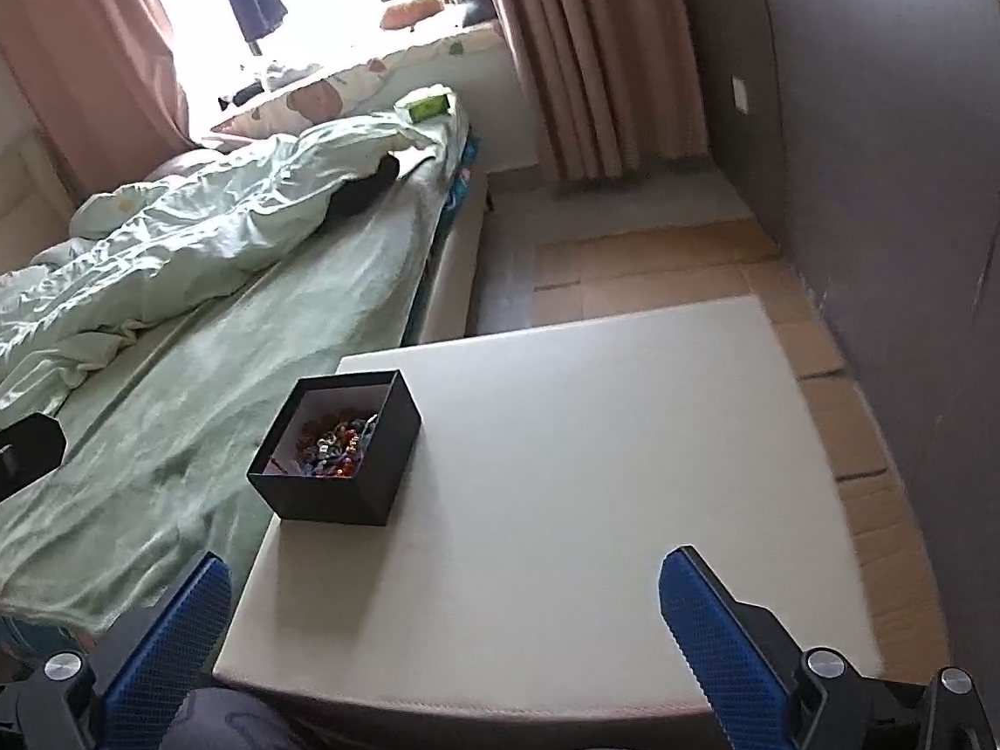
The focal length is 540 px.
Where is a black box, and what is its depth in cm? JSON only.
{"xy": [361, 499], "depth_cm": 38.3}
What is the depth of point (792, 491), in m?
0.302
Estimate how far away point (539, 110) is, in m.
1.544
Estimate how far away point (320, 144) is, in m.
0.948
